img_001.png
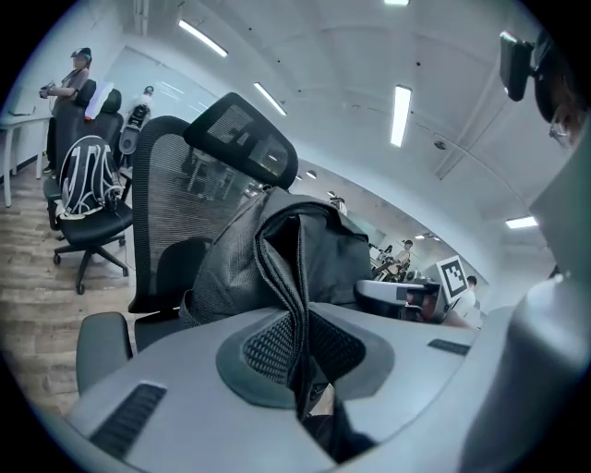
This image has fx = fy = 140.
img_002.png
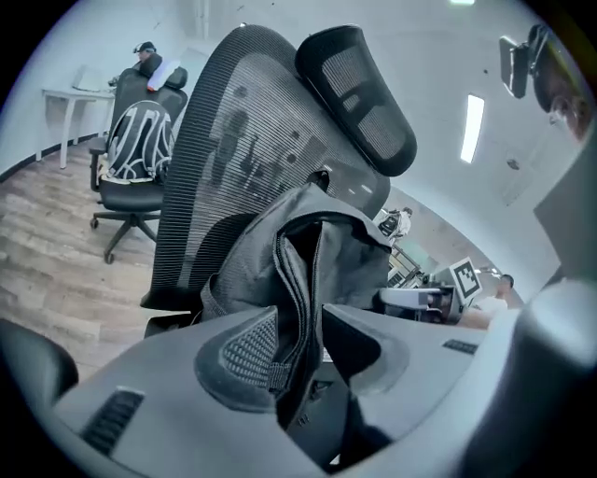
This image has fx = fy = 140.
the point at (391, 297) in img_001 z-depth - 6.9 inches.
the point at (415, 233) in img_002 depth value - 121.0 inches.
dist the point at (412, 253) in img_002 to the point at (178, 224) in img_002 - 167.5 inches.
